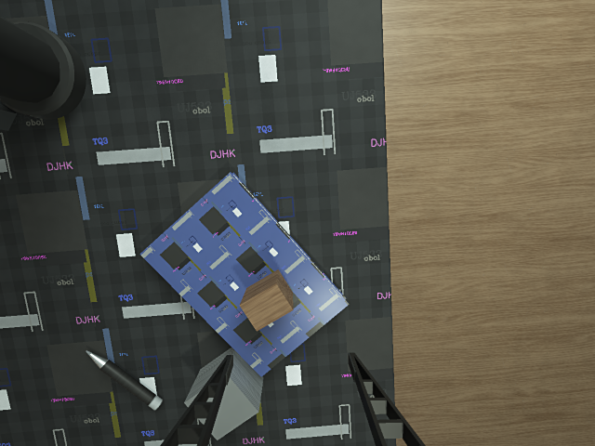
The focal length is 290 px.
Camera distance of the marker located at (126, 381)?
34.6 cm
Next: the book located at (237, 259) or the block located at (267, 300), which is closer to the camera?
The block
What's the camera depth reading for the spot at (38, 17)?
30.2 cm
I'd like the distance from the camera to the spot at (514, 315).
101.5 cm
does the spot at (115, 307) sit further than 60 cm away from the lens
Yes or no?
No
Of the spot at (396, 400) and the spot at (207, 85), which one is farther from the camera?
The spot at (396, 400)
